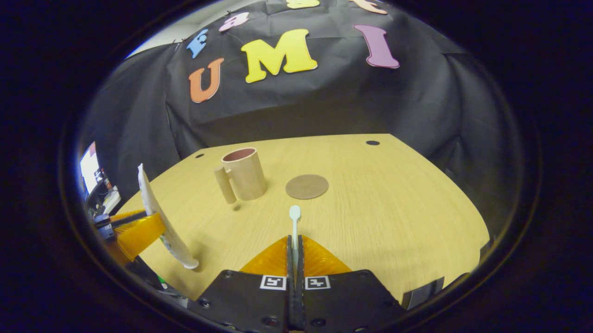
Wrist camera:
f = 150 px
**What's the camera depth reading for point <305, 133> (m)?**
Somewhere near 0.658 metres.

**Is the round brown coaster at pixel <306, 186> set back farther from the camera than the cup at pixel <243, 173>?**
Yes

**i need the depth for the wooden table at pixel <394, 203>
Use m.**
About 0.205 metres from the camera.

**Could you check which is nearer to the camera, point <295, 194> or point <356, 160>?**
The closer one is point <295, 194>.

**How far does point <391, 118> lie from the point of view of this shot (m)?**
0.506 metres.

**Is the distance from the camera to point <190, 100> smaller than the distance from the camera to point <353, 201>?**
No

